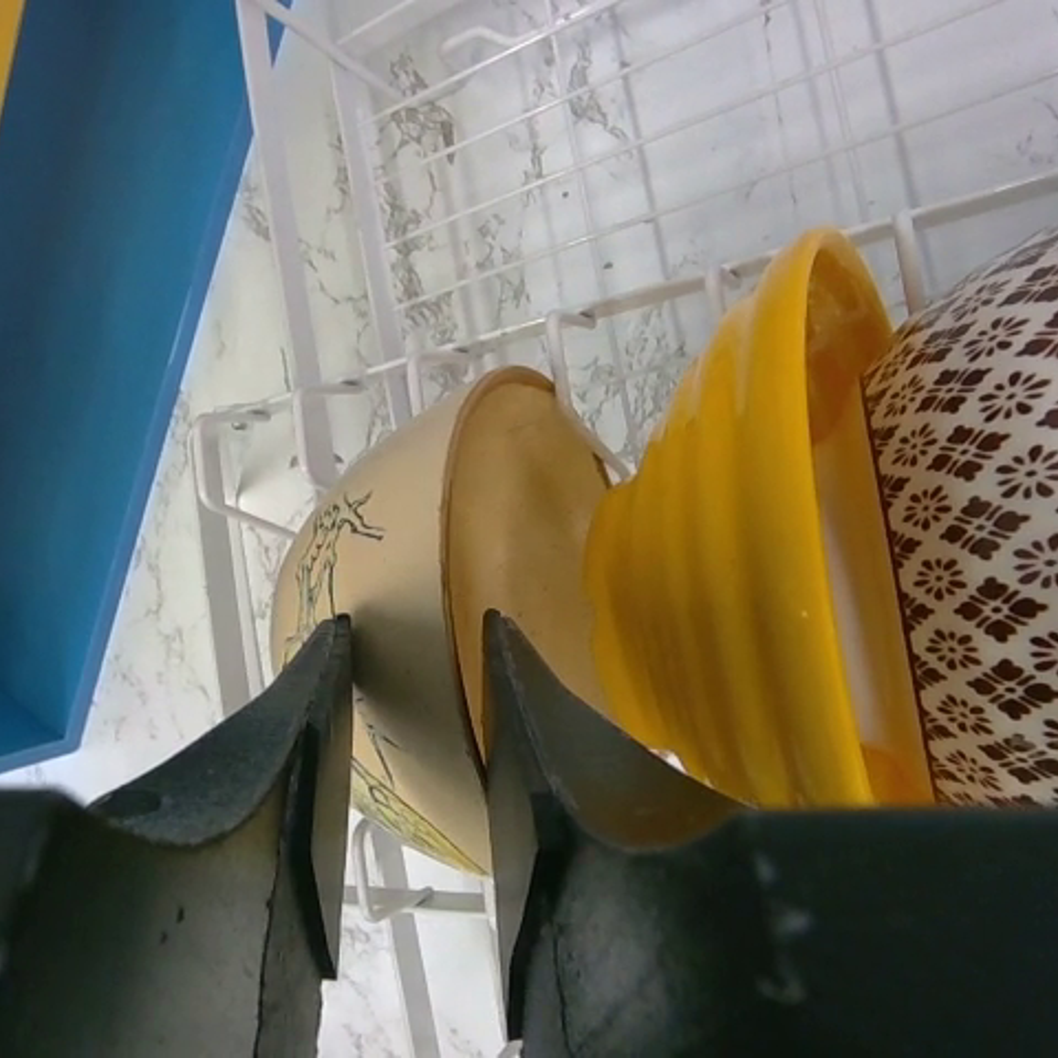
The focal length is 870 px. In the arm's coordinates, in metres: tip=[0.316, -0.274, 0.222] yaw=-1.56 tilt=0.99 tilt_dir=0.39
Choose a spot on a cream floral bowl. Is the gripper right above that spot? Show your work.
Cream floral bowl: at (995, 397)
Spot straight below the gripper: (421, 640)
Gap right in the picture ≈ 0.084 m
Gap up in the picture ≈ 0.035 m
Picture right, in the arm's axes = (cos(yaw), sin(yaw)) = (cos(-1.56), sin(-1.56)) = (0.011, -1.000)
Picture up, in the arm's axes = (-sin(yaw), cos(yaw)) = (1.000, 0.011)
Move = gap right · picture right + gap up · picture up = 0.084 · (0.011, -1.000) + 0.035 · (1.000, 0.011) = (0.036, -0.084) m
New position = tip + move = (0.316, -0.274) + (0.036, -0.084) = (0.352, -0.358) m
Distance to move = √(0.036² + (-0.084)²) = 0.091 m
Lined up (within 0.02 m)? 0.091 ≥ 0.02, so no
